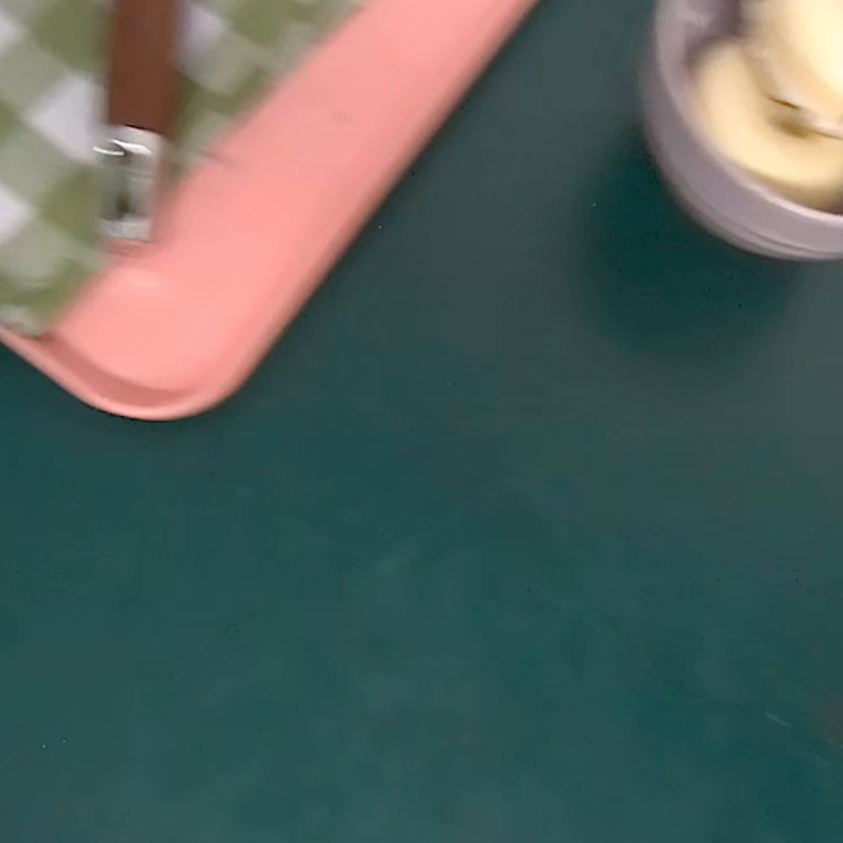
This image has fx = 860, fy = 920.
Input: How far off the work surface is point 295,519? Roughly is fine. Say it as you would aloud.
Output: zero inches
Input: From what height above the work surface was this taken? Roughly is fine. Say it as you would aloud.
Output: eleven inches
